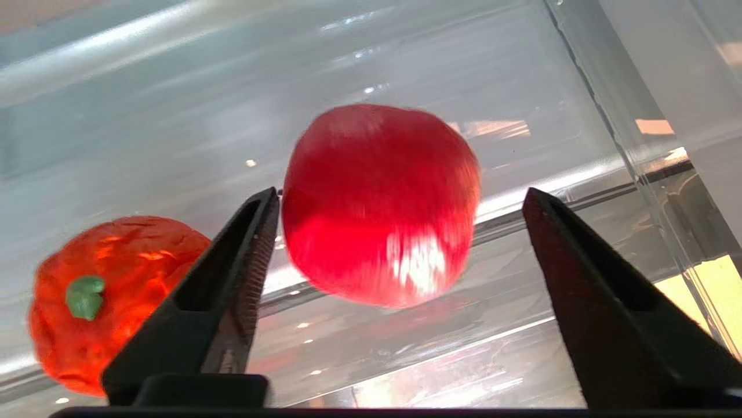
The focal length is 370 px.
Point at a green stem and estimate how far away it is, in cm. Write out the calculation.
Position in the image: (84, 296)
Endpoints: (82, 319), (86, 275)
Span in the image = √((86 − 82)² + (319 − 275)²) = 44 px
Physical span ≈ 1.6 cm
Distance from the camera = focal length × physical span / span in the image = 370 × 1.6 / 44 = 13.5 cm
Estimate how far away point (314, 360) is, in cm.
24.2
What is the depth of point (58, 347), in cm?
13.9
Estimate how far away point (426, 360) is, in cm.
23.9
